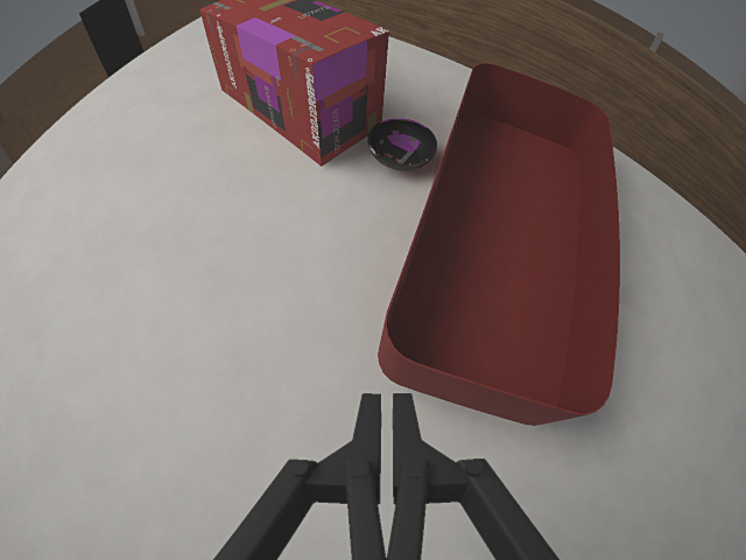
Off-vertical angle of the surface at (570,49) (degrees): 0 deg
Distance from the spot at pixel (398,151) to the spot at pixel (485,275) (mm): 189 millimetres
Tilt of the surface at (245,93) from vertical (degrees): 0 deg
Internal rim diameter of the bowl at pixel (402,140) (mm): 77 millimetres
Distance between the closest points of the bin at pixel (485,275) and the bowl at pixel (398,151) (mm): 12 millimetres
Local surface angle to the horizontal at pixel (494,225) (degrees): 0 deg
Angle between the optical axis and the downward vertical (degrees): 25 deg
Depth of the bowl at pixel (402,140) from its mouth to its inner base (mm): 25 millimetres
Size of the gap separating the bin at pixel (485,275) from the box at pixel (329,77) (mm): 92 millimetres
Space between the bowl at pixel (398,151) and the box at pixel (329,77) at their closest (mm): 11 millimetres
